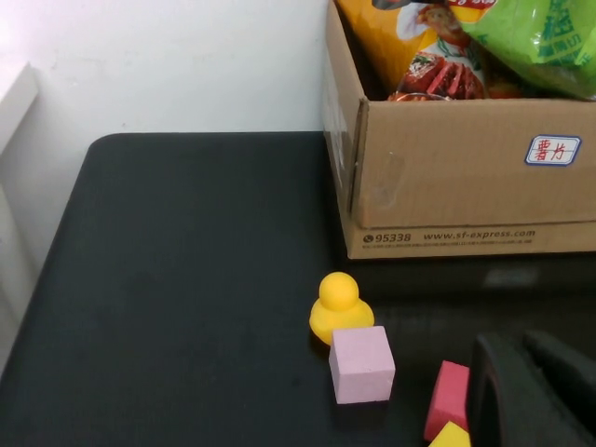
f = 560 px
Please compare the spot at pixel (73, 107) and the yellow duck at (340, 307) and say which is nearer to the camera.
That would be the yellow duck at (340, 307).
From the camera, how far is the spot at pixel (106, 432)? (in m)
Somewhere near 0.359 m.
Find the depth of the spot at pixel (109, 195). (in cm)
54.5 cm or so.
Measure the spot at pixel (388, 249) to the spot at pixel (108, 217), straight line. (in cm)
Close to 25.6 cm.
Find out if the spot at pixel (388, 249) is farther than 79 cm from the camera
Nope
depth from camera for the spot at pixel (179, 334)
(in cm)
41.8 cm.
